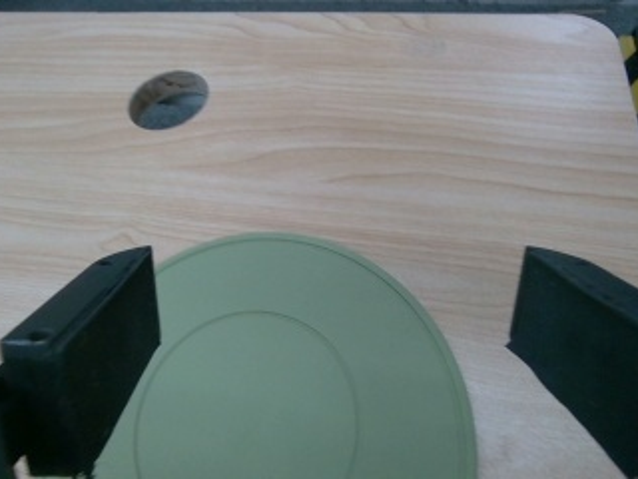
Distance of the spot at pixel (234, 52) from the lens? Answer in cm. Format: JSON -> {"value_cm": 27.0}
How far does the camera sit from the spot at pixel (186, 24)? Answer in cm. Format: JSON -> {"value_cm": 29.0}
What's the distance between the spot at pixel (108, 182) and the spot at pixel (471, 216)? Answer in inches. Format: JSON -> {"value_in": 7.3}
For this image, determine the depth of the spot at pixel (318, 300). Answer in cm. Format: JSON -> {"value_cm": 17.9}
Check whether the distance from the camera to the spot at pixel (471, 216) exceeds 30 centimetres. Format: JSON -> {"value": false}
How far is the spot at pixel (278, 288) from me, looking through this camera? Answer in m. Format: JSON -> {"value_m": 0.183}
